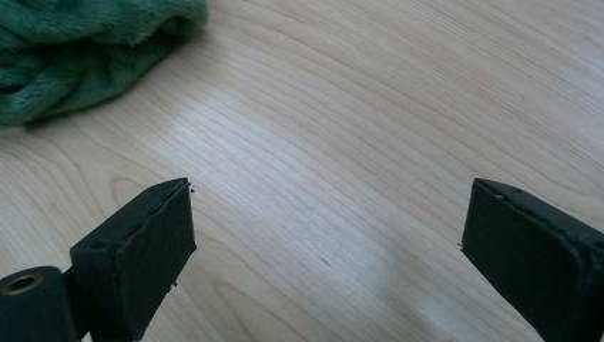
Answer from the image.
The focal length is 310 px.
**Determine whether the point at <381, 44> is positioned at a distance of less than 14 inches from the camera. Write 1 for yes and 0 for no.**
1

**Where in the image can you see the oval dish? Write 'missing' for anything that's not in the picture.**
missing

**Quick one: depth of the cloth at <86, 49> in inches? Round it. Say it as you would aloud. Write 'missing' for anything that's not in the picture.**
five inches

